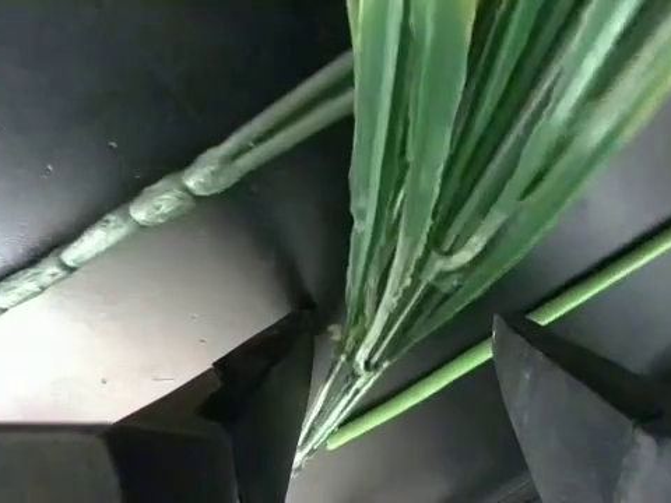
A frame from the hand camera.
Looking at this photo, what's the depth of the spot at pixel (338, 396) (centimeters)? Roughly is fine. 12 cm.
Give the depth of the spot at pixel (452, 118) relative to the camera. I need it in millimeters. 65 mm.
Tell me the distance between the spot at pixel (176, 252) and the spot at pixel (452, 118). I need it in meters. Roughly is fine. 0.06 m.
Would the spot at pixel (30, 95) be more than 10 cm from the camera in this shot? No.
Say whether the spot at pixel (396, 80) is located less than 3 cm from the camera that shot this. No.
